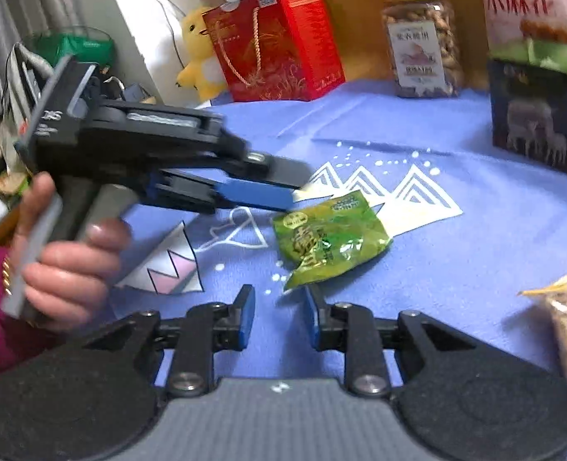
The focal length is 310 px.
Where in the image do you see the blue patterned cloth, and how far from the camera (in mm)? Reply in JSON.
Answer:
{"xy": [474, 242], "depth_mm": 160}

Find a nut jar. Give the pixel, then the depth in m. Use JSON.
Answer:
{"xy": [424, 46], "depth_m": 0.301}

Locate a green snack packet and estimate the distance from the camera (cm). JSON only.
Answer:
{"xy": [328, 238], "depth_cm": 18.1}

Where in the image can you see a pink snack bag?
(537, 0)

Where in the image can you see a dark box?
(553,134)

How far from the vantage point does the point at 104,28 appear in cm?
66.9

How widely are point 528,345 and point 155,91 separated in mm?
892

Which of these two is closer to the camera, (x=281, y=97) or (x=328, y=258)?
(x=328, y=258)

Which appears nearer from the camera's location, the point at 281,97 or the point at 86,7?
the point at 281,97

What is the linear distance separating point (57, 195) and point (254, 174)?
130 mm

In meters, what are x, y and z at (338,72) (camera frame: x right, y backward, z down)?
(0.095, -0.470, -0.265)

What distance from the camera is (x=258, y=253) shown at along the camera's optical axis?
0.215m

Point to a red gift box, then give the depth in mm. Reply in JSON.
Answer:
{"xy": [282, 42], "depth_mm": 401}

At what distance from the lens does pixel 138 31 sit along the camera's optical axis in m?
0.633

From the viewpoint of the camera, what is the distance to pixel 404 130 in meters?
0.284

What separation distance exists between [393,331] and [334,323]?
0.79 inches

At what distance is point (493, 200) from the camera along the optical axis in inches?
6.89

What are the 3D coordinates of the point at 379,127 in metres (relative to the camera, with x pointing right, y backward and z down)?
(0.101, -0.302, -0.107)

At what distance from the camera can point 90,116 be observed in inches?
5.25

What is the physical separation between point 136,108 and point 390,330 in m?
0.153

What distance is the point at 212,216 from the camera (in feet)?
0.881

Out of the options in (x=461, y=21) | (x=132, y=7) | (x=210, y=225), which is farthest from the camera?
(x=132, y=7)

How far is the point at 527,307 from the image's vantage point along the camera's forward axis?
117mm
